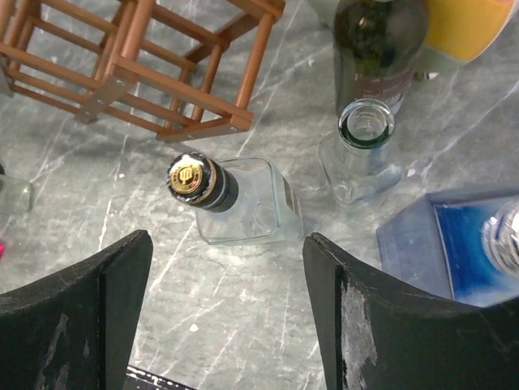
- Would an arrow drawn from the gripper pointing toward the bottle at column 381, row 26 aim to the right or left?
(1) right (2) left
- 1
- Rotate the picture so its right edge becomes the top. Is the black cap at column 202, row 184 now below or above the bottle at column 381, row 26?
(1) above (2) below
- 2
